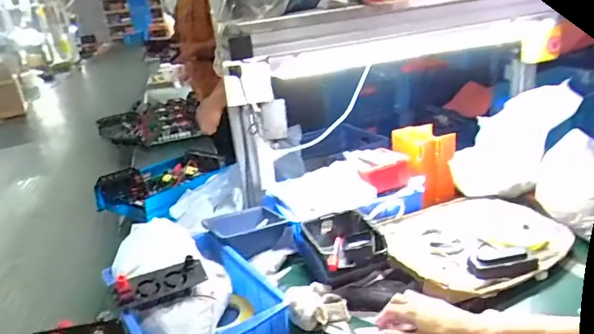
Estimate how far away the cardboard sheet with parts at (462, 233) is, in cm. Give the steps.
Endpoints: (412, 275), (563, 225)
Actual span: about 28.9 cm
Apparent span = sqrt((563 - 412)^2 + (275 - 225)^2) = 159 px
Focal length: about 460 px
Depth = focal length * actual span / apparent span = 460 * 28.9 / 159 = 83.6 cm
